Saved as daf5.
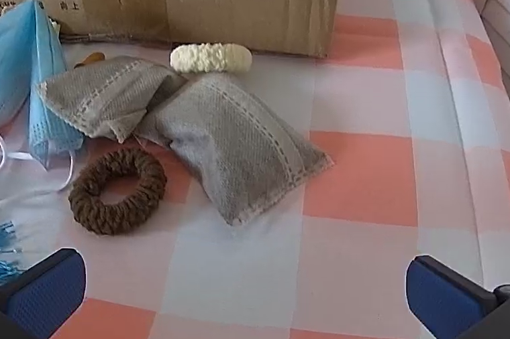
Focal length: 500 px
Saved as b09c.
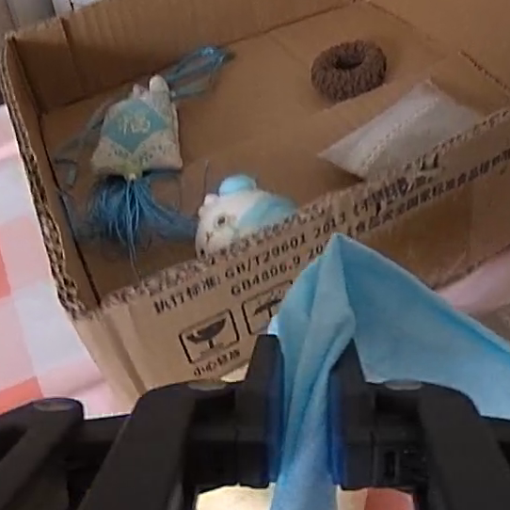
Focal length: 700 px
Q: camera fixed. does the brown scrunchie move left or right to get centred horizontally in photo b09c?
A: left
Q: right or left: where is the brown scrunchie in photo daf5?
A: left
